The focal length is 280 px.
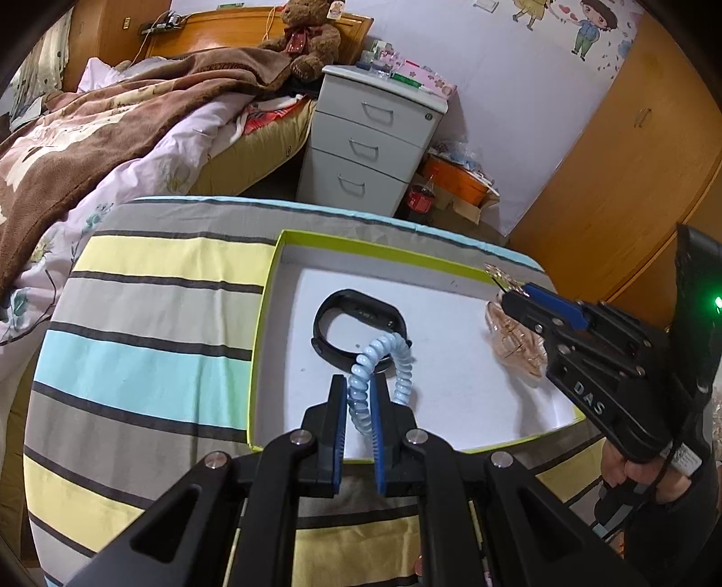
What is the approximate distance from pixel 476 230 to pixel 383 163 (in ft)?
2.511

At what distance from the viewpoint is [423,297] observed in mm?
239

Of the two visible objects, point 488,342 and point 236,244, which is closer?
point 236,244

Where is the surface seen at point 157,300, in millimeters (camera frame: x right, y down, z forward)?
(-145, -8, 163)

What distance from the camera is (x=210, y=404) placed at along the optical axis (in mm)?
141

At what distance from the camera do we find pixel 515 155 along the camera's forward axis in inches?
39.76

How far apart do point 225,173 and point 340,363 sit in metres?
0.620

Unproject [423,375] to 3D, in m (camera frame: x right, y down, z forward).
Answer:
(0.048, 0.047, 0.194)

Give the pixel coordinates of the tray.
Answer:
(266,312)

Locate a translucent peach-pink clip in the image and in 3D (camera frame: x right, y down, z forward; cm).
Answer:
(515,346), at (13.8, 3.1, 21.4)

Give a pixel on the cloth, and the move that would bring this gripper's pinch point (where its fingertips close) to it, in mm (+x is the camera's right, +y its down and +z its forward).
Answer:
(149, 316), offset (-145, -31, 24)

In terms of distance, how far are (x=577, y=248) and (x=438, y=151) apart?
714mm

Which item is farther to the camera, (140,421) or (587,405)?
(140,421)

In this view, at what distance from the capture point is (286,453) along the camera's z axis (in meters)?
0.067

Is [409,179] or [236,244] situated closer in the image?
[236,244]

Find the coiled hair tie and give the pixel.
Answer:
[359, 384]

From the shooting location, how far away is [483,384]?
206mm

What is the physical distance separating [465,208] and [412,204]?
243mm

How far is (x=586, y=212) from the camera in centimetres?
67.7

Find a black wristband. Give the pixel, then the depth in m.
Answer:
(357, 323), 0.202 m

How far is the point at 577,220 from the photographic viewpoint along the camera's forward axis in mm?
728

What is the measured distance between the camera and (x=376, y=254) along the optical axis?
21.6 centimetres
